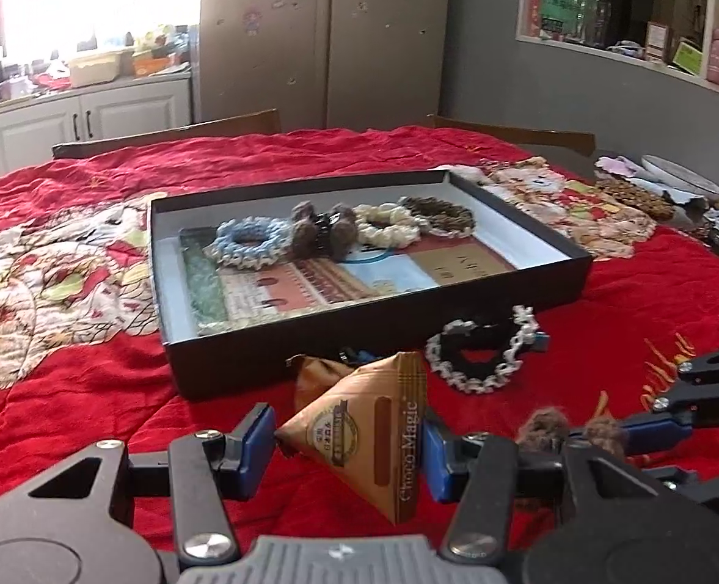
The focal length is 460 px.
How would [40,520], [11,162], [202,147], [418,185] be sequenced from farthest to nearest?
[11,162] → [202,147] → [418,185] → [40,520]

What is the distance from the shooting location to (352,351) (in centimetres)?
26.0

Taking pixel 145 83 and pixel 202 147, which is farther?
pixel 145 83

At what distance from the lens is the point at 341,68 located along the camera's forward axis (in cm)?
147.0

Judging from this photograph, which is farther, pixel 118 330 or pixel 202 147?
pixel 202 147

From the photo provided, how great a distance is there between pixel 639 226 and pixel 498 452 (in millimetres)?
554

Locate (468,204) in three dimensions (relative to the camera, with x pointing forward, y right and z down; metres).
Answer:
(0.467, 0.115, -0.092)

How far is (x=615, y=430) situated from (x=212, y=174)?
52.5 centimetres

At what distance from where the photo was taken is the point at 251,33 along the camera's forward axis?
129.1 centimetres

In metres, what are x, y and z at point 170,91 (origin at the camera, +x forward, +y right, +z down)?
(1.582, -0.748, -0.809)

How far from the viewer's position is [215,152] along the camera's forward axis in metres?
0.612

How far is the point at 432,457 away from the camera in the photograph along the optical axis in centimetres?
11.8

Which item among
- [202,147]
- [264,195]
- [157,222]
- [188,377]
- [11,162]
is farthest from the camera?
[11,162]

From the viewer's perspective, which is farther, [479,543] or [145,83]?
[145,83]

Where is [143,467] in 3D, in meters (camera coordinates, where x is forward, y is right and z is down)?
(0.088, -0.048, 0.039)

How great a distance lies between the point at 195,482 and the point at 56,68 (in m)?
2.211

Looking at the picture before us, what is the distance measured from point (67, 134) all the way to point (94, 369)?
1.731m

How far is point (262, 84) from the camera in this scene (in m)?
1.398

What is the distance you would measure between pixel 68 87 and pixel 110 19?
47.5cm

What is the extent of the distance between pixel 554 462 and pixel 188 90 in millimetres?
1888

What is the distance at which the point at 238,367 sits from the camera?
0.234 meters

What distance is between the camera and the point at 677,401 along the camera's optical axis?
0.159m

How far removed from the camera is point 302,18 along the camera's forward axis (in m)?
1.327
